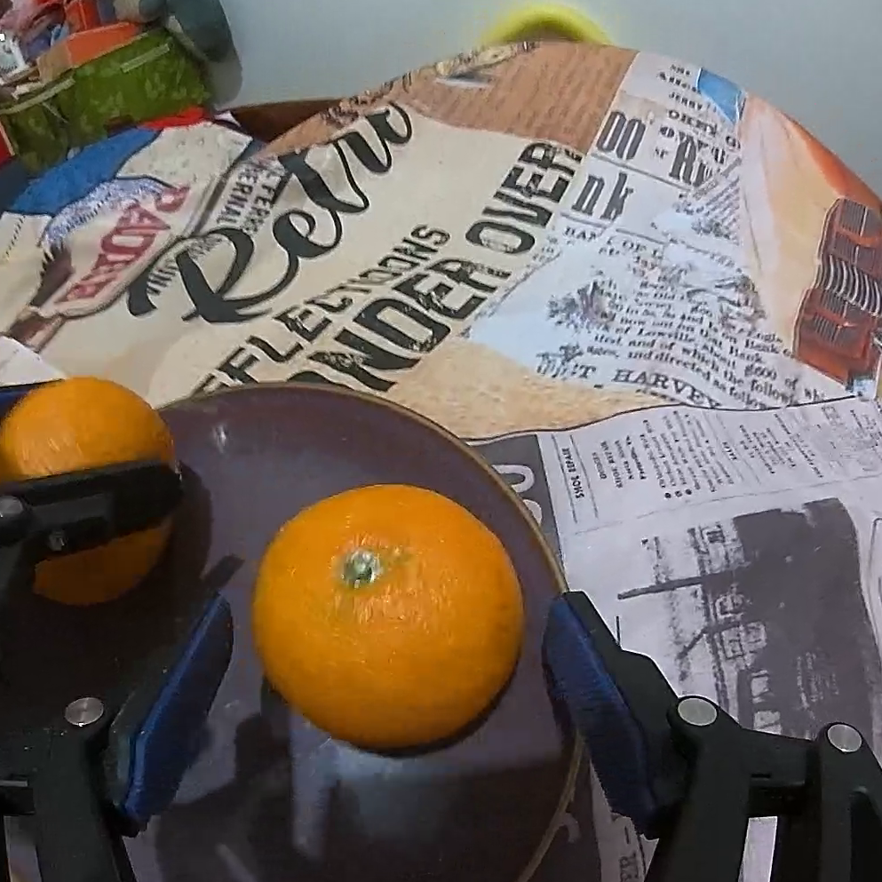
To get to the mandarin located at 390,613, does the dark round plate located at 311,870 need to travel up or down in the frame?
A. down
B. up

B

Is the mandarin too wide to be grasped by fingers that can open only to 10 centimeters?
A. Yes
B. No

B

